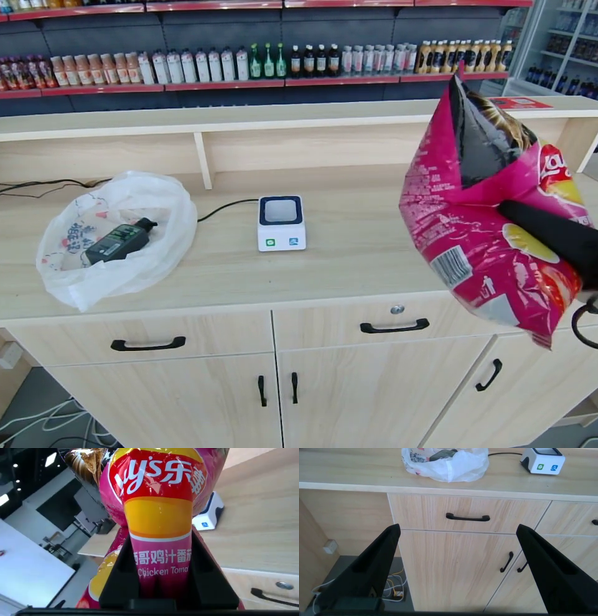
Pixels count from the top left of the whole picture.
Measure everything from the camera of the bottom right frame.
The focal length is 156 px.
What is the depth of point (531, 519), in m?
0.48
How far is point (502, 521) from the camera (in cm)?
48.0
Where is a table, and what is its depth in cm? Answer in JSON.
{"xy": [355, 471], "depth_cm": 44.9}
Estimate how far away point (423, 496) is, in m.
0.42
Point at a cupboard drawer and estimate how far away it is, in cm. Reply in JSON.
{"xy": [467, 513], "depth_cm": 46.0}
